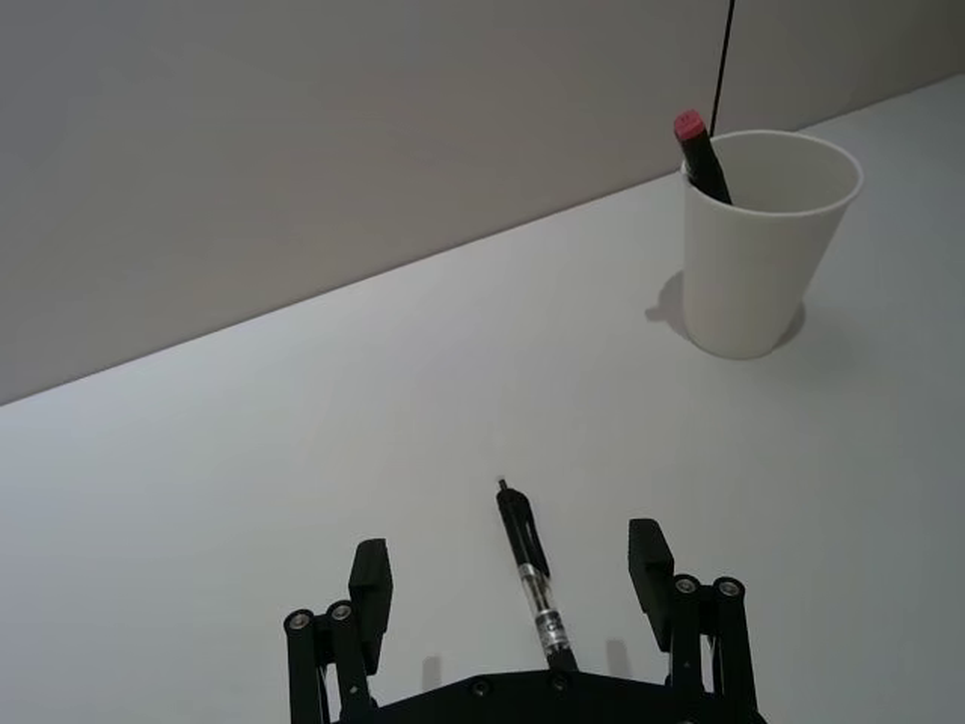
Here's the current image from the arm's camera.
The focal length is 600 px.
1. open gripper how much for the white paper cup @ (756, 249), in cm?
7.9cm
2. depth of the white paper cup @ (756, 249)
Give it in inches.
11.6in
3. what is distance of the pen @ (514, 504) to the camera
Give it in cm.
29.7cm
